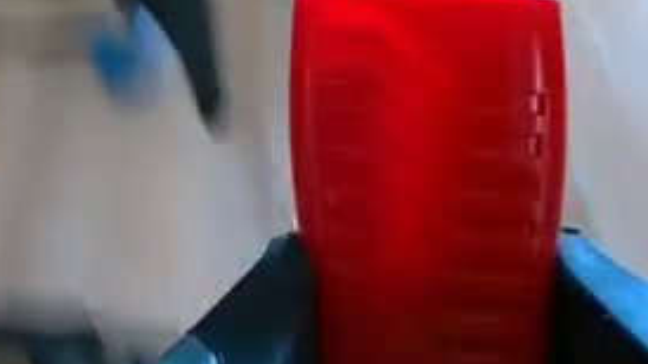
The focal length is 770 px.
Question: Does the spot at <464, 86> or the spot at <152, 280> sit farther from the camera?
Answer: spot at <152, 280>

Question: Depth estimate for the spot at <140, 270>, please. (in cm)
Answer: 33

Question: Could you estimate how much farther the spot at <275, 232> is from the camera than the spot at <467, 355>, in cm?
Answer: 24

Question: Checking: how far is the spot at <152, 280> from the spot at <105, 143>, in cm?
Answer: 9

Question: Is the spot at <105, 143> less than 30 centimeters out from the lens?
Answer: Nope.

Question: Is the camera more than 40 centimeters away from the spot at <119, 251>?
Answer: Nope.

